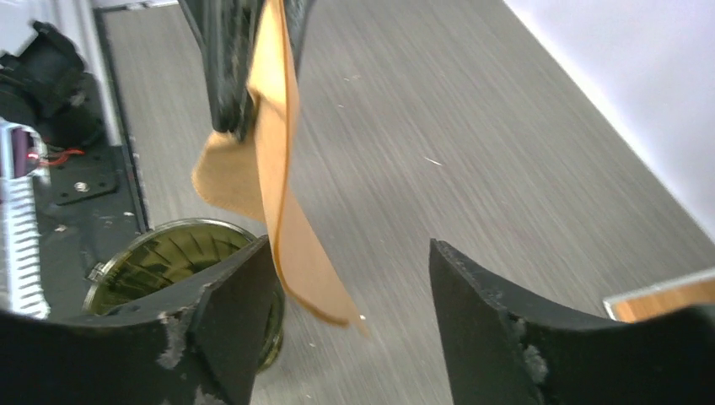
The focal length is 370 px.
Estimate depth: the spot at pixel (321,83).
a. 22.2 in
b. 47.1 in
a

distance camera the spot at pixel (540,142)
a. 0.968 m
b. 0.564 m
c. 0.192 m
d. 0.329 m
b

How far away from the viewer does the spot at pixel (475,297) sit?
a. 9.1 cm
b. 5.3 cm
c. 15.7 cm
a

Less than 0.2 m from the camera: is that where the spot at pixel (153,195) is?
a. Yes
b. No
b

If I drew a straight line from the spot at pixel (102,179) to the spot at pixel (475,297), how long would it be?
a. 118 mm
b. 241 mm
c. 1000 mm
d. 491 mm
d

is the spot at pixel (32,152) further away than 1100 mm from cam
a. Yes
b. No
b

